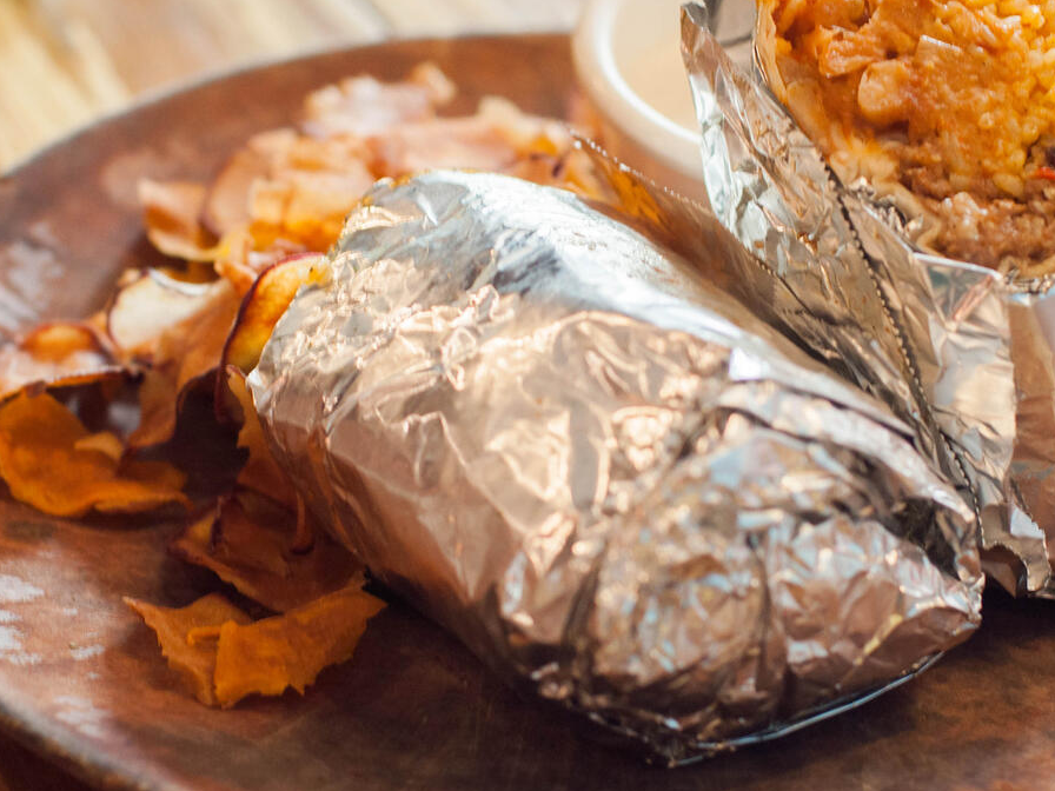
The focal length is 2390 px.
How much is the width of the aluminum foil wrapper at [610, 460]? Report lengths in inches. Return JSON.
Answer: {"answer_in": 2.9}
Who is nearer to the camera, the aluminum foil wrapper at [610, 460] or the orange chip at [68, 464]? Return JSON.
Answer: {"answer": "aluminum foil wrapper"}
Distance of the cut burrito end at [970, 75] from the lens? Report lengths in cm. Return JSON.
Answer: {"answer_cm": 37.6}
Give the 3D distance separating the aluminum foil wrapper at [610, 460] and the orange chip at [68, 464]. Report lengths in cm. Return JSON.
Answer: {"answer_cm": 11.6}
